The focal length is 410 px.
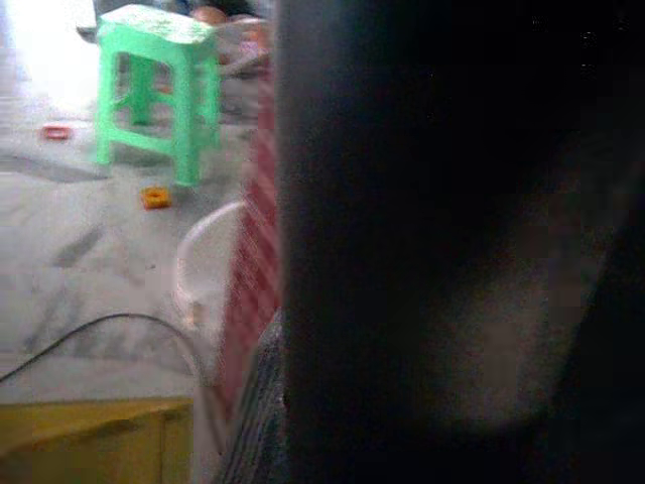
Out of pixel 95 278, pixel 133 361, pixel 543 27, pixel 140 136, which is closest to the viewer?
pixel 543 27

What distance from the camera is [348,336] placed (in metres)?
0.07

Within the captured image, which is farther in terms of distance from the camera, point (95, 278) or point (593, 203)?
point (95, 278)

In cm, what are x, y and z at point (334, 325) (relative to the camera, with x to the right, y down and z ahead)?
(0.2, 1.4, 6.7)

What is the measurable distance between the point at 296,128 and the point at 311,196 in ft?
0.03

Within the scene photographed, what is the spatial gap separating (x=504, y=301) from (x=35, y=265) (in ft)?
3.45

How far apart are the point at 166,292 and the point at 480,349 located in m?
0.93

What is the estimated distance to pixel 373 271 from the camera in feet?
0.21

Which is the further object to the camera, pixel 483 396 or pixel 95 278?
pixel 95 278

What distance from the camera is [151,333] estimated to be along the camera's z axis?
838 mm

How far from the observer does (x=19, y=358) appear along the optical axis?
2.460ft

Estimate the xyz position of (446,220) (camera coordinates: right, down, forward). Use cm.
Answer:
(1.8, -0.2, 5.9)

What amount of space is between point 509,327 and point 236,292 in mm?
537

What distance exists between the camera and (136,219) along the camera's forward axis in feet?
3.47

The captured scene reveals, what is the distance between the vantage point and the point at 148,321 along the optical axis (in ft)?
2.81

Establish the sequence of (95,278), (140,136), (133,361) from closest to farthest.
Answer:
(133,361), (95,278), (140,136)

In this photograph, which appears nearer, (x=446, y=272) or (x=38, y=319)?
(x=446, y=272)

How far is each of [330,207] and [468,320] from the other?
0.03 metres

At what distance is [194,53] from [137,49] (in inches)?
5.23

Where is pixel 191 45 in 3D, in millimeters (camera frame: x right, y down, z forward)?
(-322, -466, 1002)

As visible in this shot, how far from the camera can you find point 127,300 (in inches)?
34.54

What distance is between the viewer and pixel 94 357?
77.9 centimetres

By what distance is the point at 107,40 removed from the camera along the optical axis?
0.98 metres
